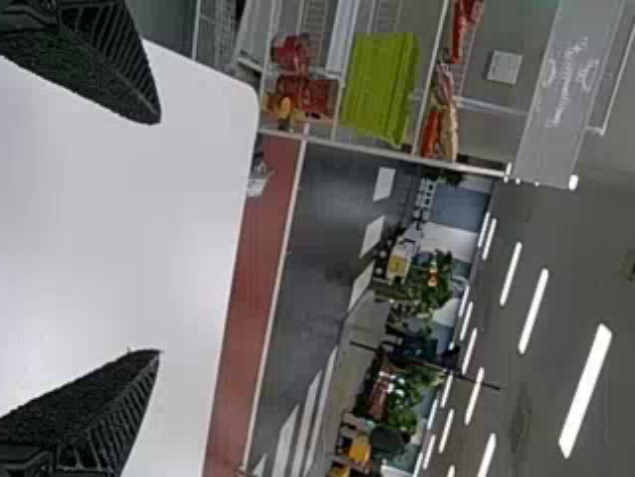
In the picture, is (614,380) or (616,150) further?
(614,380)

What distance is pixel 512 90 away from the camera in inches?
73.26

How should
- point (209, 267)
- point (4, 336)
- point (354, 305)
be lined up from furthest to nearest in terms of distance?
point (354, 305) > point (209, 267) > point (4, 336)

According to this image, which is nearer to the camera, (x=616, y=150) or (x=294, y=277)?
(x=616, y=150)

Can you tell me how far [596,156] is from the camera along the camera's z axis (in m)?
1.805

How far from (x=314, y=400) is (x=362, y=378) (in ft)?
12.974

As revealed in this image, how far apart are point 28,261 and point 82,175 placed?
0.216 feet

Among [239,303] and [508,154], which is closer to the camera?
[508,154]

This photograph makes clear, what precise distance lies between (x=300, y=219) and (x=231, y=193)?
3.018 metres

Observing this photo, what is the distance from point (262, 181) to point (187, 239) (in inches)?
70.31

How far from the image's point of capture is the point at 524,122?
187.4 centimetres

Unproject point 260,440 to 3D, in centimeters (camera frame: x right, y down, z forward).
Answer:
(-51.5, 184.1, 393.7)

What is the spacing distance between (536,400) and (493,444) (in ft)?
5.514

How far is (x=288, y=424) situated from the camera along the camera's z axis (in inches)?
189.84

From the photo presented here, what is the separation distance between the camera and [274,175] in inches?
109.90

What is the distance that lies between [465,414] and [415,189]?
587.7 centimetres

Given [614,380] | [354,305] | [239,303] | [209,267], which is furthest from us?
[354,305]

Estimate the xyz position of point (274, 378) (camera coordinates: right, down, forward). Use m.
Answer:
(-0.385, 1.272, 3.921)

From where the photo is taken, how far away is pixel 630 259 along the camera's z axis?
139.05 inches

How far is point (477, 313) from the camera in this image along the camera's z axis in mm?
10906

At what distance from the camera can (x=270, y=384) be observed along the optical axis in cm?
383.6

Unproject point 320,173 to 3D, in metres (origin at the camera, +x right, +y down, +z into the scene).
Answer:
(0.028, -0.560, 3.733)

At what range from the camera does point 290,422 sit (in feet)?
15.955
